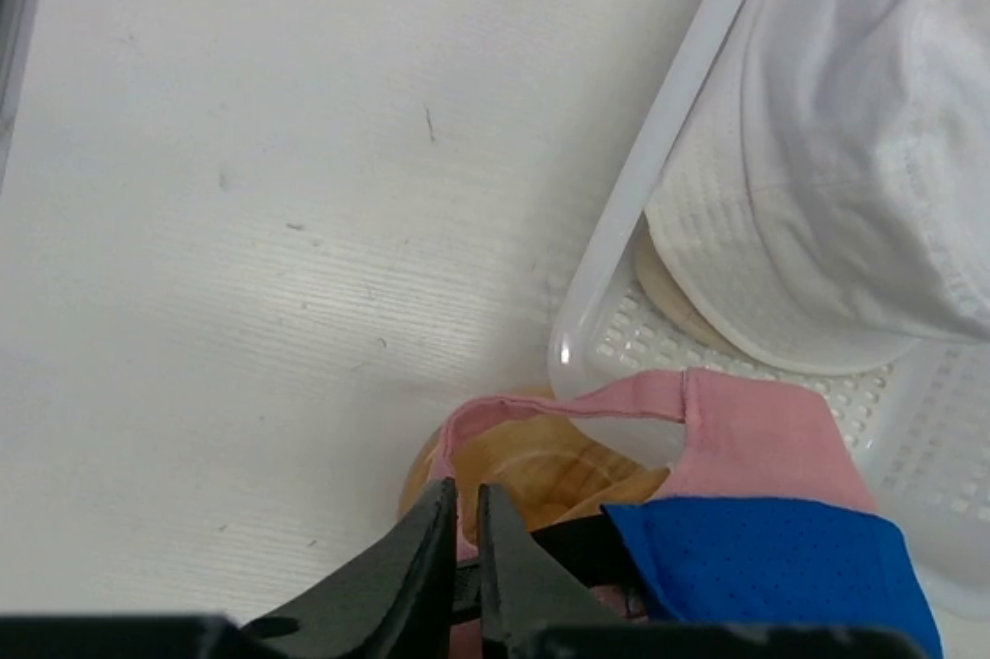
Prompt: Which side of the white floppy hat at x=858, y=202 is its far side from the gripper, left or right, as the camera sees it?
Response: right

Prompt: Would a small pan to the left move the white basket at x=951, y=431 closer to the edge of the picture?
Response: yes

